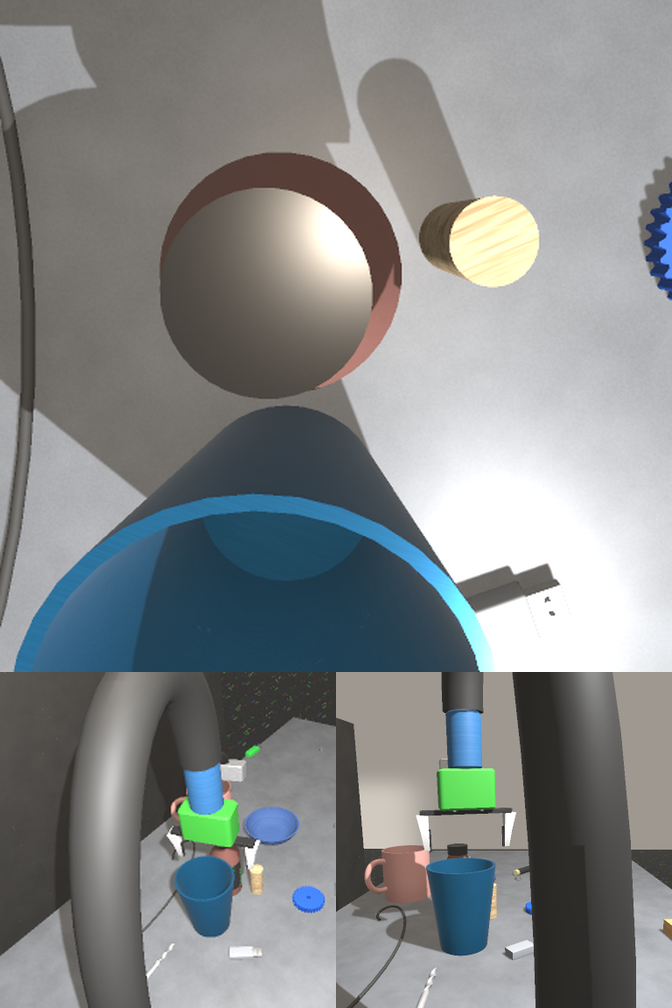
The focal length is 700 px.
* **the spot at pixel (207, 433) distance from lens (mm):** 224
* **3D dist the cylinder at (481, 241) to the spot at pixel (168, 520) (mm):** 95
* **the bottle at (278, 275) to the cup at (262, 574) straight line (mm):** 157
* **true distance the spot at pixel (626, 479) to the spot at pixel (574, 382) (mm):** 38
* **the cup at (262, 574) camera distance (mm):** 228
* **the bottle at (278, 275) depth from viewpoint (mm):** 98
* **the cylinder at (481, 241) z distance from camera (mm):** 164
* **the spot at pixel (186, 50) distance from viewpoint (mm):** 206
